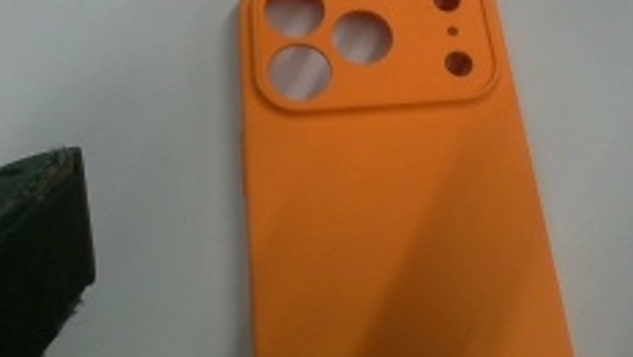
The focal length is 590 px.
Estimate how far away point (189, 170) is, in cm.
16.3
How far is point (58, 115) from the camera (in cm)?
16.7
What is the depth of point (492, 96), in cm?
15.9
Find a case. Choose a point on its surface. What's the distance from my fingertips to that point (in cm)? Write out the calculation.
Where the fingertips would meet: at (375, 170), depth ≈ 11.4 cm
Case: at (396, 213), depth ≈ 14.7 cm
Forward = object depth - fingertip depth = 14.7 - 11.4 = 3.3 cm
Right of the fingertips ≈ 0.8 cm
Down from the fingertips ≈ 1.3 cm
Total distance = √(forward² + right² + down²) = √(3.3² + 0.8² + 1.3²) = 3.6 cm
